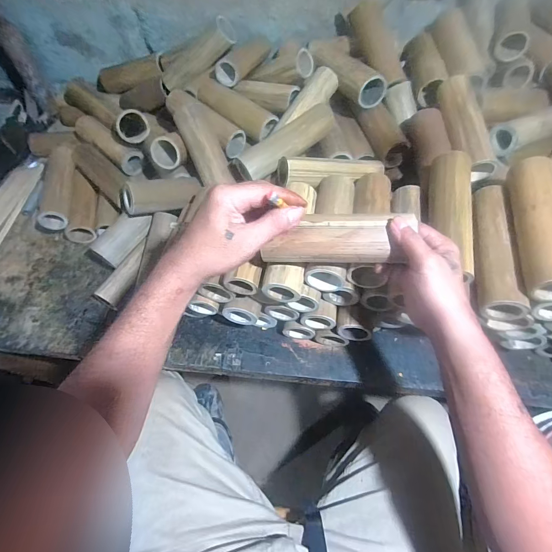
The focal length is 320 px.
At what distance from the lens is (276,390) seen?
101.3 centimetres

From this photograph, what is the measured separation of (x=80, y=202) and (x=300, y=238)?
1.697ft

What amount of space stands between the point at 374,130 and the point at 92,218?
570 millimetres

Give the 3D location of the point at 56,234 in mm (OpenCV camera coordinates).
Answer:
(-458, -86, 677)

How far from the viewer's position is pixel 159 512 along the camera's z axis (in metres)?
0.442

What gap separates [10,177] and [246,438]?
891 mm

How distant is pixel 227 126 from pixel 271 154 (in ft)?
0.475

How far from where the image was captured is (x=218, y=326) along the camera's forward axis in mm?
588

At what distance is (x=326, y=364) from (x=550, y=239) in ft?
1.125

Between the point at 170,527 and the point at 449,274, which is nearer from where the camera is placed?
the point at 449,274

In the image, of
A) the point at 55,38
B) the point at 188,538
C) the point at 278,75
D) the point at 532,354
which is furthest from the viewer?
the point at 55,38

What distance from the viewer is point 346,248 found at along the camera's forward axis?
37.7 cm

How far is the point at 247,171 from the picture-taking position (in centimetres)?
52.8

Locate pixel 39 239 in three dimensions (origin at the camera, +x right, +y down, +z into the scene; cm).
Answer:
(-48.8, -7.5, 66.8)

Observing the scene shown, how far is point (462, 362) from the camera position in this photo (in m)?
0.313

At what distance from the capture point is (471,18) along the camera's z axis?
610 mm

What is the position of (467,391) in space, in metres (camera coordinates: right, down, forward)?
(0.184, 0.111, 0.312)

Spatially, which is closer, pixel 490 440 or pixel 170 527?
pixel 490 440

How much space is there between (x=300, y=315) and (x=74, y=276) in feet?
1.502

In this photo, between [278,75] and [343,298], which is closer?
[343,298]

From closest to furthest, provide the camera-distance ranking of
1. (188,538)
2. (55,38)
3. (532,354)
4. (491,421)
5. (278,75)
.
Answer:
(491,421), (188,538), (532,354), (278,75), (55,38)

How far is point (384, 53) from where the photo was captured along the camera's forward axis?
60.8cm

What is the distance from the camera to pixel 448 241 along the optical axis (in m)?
0.341
